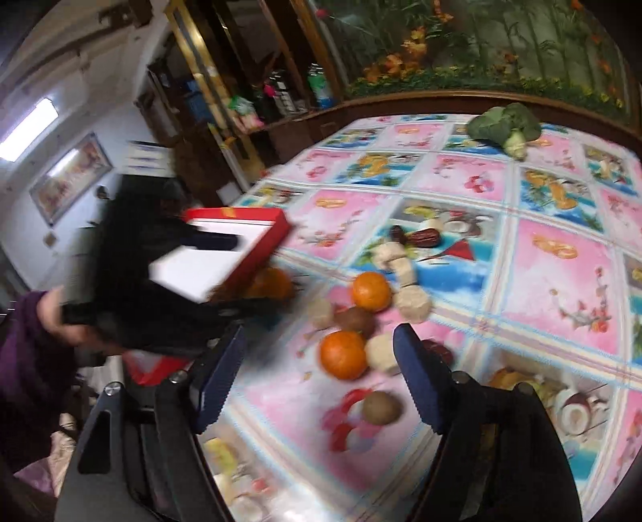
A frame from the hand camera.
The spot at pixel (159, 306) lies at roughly 0.125 metres from the camera.
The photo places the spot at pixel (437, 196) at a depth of 0.265 metres.
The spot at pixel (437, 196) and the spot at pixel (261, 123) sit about 1.802 metres from each other.
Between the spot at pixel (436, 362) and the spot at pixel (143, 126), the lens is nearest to the spot at pixel (436, 362).
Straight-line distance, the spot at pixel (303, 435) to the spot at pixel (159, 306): 0.121 metres.
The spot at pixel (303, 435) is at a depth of 0.132 metres.
